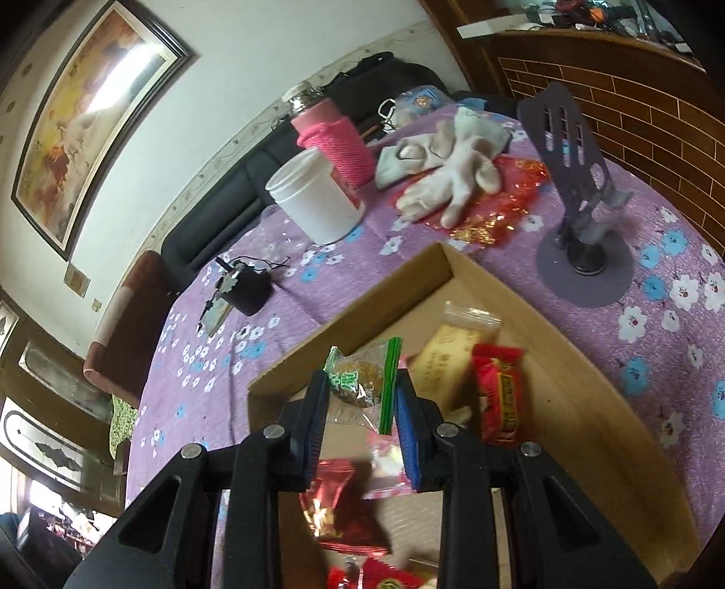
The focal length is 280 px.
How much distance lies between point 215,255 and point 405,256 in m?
1.447

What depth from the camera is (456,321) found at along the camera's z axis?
0.622 ft

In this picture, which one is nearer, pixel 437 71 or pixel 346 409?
pixel 346 409

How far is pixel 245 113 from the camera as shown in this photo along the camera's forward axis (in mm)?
1170

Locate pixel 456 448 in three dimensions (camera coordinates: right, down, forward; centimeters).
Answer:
(2.8, 4.2, 7.0)

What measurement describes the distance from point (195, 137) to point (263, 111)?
0.429m

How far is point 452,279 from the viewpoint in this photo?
0.711 ft

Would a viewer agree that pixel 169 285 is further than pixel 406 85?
Yes

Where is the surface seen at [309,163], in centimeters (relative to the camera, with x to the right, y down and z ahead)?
(-5.8, -15.9, 28.4)

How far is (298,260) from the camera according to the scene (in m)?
0.373

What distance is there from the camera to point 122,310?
1.147m

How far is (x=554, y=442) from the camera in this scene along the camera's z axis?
111 mm

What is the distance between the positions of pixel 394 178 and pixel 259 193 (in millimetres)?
1158

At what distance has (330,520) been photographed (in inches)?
4.98

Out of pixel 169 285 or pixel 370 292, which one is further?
pixel 169 285

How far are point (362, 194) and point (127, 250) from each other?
2.081 m

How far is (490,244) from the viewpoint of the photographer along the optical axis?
21.2 cm

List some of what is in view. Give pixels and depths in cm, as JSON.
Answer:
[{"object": "cardboard box", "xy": [585, 376], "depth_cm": 10.1}, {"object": "shiny red wrapper", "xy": [345, 508], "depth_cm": 13.4}, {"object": "pale yellow packet", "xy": [447, 358], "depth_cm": 16.1}, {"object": "red wrapped bar", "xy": [501, 394], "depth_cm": 12.4}]
